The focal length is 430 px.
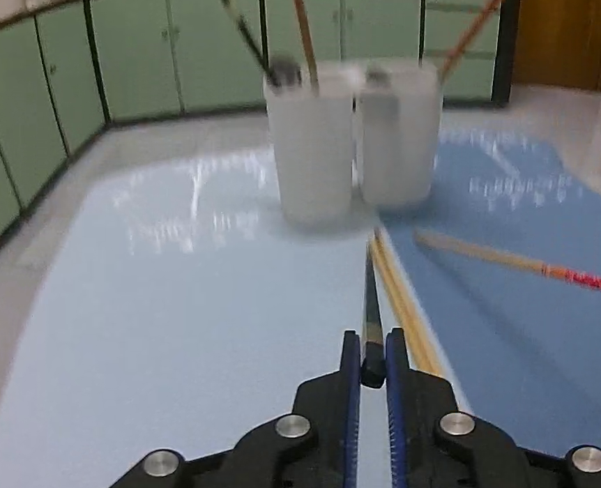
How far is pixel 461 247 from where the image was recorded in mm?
336

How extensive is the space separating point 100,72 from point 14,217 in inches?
38.42

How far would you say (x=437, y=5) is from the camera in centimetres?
163.3

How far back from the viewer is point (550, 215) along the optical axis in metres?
0.361

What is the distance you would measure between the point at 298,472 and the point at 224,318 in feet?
0.771

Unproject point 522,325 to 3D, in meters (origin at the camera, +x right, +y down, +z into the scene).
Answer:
(0.151, 0.058, 0.263)

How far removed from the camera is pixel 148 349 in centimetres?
28.2

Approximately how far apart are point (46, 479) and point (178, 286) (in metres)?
0.184

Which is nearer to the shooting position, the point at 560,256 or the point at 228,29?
the point at 560,256

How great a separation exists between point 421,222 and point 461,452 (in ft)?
1.039

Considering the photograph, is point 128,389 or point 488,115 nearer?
point 128,389

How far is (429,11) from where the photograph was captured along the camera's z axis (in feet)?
5.437

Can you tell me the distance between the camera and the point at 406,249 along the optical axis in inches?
13.52

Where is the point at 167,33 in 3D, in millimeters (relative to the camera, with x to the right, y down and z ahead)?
(-683, -1003, 1838)

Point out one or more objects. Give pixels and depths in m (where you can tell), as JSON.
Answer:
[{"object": "light blue mat", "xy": [149, 316], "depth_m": 0.308}, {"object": "black chopstick", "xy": [370, 302]}]

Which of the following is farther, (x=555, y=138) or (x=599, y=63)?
(x=599, y=63)

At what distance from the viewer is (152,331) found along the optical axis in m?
0.296

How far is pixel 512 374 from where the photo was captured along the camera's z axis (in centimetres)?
23.4
